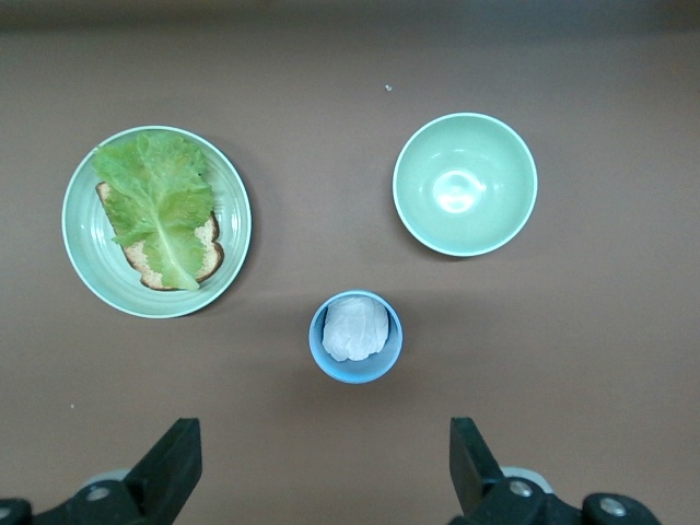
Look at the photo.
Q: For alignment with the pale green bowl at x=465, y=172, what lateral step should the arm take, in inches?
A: right: 4.9 inches
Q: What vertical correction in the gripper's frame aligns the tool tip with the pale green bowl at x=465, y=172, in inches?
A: up: 5.3 inches
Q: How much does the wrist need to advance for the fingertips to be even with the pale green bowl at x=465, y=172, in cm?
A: approximately 28.5 centimeters
